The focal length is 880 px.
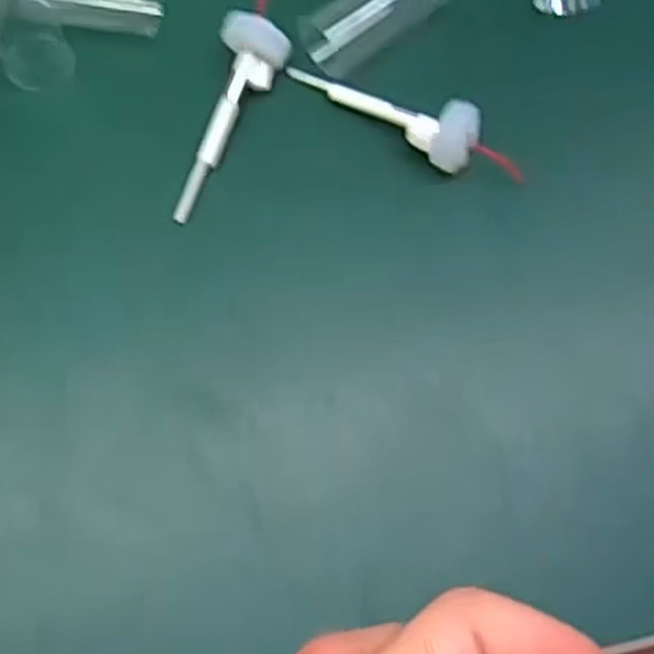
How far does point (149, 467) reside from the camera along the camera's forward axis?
0.252 metres

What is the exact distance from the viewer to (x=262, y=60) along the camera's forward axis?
27.3 centimetres

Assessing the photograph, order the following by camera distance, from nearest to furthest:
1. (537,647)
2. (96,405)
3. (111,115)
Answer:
(537,647) → (96,405) → (111,115)

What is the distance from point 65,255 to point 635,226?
0.176m

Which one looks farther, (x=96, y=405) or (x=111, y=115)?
(x=111, y=115)

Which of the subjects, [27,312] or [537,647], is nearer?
[537,647]

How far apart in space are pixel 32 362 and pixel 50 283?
0.079 ft

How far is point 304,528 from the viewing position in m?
0.248

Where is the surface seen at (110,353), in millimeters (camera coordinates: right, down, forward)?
(-63, 8, 257)

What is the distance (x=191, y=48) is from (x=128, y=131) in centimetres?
3.5

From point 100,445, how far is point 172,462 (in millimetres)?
21

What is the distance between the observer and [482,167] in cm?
27.3

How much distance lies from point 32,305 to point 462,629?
159 millimetres

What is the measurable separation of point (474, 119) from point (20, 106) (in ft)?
0.474

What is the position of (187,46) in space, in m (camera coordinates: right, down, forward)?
(-0.046, -0.093, 0.285)

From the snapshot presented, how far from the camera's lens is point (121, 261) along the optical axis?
0.865ft

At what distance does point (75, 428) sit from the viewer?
0.832 feet

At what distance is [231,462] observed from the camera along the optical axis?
252mm

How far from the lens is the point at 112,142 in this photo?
0.278 m

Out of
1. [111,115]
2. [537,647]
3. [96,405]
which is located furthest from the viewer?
[111,115]

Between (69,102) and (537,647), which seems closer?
(537,647)

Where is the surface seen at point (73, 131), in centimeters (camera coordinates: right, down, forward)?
(-8.1, -6.3, 27.9)

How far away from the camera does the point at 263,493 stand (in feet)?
0.820
